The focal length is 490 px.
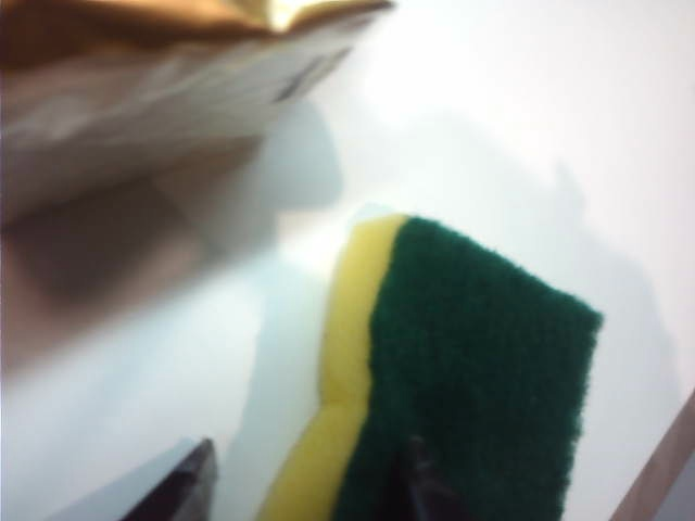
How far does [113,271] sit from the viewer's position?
0.317ft

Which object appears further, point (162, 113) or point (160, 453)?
point (160, 453)

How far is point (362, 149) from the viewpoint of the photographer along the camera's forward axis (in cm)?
12.9

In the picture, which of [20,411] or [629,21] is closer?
[20,411]

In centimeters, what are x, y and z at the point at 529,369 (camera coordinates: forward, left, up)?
(11.6, -4.0, -2.5)

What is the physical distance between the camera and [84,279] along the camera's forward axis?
3.69 inches

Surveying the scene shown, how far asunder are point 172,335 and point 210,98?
49 mm

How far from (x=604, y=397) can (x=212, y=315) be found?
13.8 centimetres

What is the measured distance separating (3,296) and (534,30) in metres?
0.17

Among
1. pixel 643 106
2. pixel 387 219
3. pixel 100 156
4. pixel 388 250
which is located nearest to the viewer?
pixel 100 156

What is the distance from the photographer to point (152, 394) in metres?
0.10

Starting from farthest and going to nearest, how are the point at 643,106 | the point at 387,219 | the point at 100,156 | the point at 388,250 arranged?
the point at 643,106 → the point at 387,219 → the point at 388,250 → the point at 100,156

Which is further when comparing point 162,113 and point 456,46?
point 456,46

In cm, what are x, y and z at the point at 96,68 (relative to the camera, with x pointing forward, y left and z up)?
(5.3, 2.8, 2.1)

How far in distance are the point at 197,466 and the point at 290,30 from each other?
74 millimetres

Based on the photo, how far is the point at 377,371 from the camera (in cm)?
9.9

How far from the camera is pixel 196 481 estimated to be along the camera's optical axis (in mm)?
84

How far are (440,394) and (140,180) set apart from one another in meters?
0.08

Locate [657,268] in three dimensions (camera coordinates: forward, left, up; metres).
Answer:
(0.195, -0.119, -0.003)

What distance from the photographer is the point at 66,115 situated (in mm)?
60

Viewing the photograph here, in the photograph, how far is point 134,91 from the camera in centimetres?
6.2

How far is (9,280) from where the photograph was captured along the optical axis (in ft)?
0.29

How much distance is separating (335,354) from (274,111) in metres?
0.05
